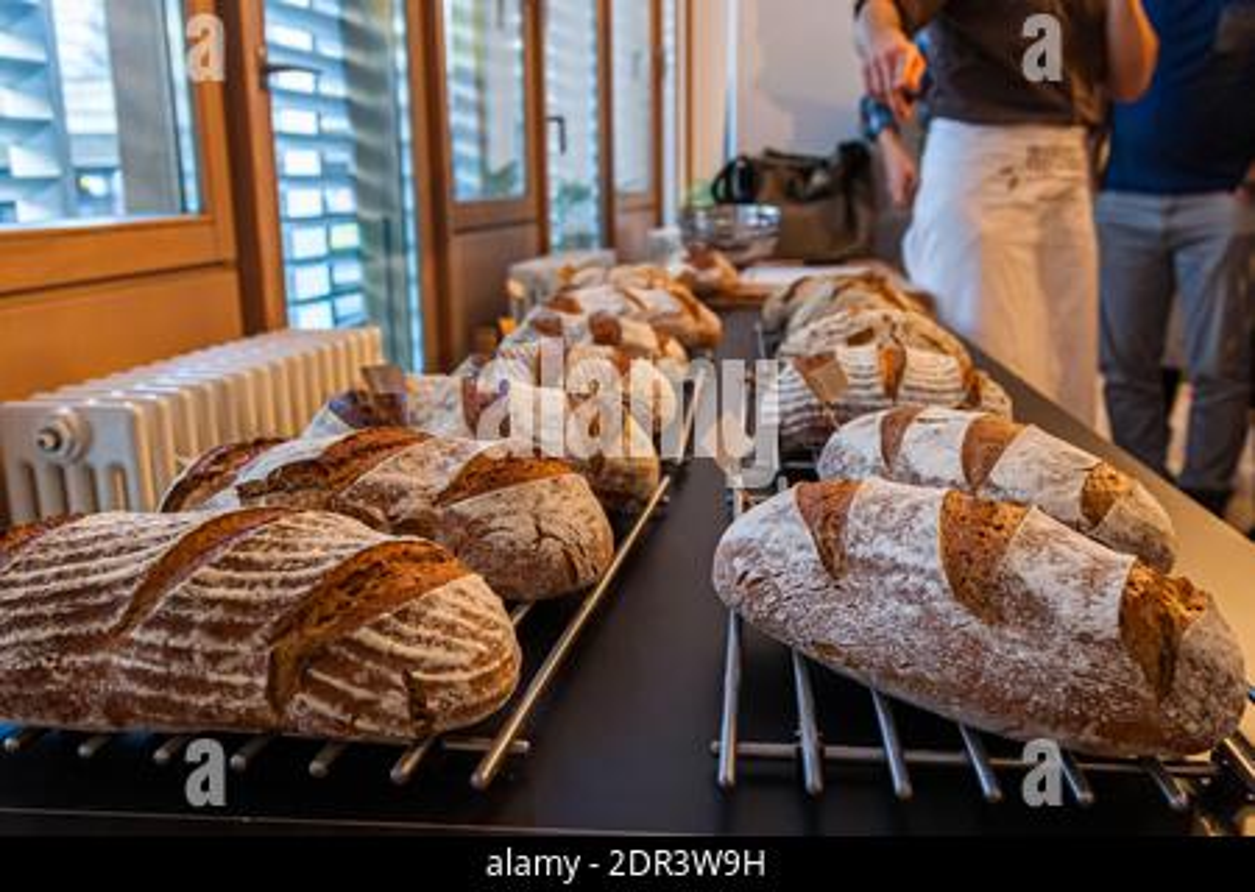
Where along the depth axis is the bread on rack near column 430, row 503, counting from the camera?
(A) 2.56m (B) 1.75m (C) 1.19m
C
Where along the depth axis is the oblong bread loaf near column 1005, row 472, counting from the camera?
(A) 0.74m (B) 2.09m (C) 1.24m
C
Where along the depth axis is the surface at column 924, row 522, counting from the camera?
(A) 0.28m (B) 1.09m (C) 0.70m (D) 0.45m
B
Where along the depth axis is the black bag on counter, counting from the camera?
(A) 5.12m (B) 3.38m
B
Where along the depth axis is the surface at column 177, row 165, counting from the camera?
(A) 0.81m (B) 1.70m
B
